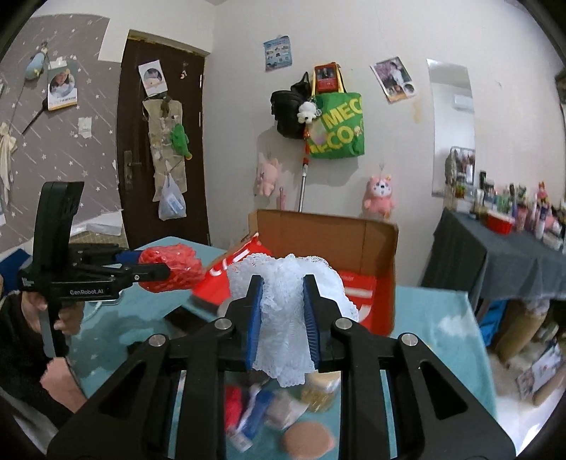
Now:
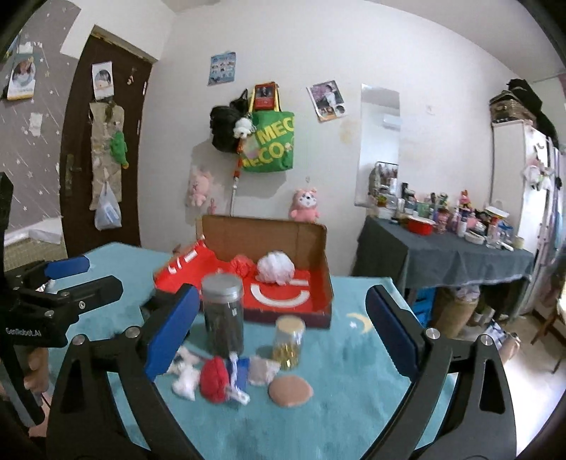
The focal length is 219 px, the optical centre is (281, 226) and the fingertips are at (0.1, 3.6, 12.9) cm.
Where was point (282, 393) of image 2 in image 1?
[296, 443]
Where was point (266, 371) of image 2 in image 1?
[287, 413]
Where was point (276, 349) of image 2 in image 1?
[307, 390]
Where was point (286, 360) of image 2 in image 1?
[315, 404]
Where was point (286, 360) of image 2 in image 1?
[315, 403]
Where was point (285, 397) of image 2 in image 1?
[297, 448]
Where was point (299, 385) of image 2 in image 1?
[320, 436]
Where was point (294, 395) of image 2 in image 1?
[308, 447]
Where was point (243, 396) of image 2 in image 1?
[244, 444]
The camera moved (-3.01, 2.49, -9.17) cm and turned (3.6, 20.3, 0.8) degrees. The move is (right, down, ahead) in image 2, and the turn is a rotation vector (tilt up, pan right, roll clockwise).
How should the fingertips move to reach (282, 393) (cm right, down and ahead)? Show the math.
In image 1: (296, 443)
Lens distortion: too large to triangulate
Depth by eye ≈ 21.8 cm
Right of the camera ≈ 0.2 cm
Down from the camera ≈ 21.3 cm
Offset = (right, down, depth) - fingertips = (0.2, 21.3, 21.8) - (0.1, 3.6, 12.9) = (0.1, 17.7, 8.9) cm
Between the fingers? no
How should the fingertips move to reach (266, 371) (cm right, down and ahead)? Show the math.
In image 1: (287, 413)
Lens distortion: too large to triangulate
Depth by eye ≈ 25.0 cm
Right of the camera ≈ -2.1 cm
Down from the camera ≈ 19.9 cm
Offset = (right, down, depth) - fingertips = (-2.1, 19.9, 25.0) - (0.1, 3.6, 12.9) = (-2.2, 16.3, 12.1) cm
Between the fingers? no
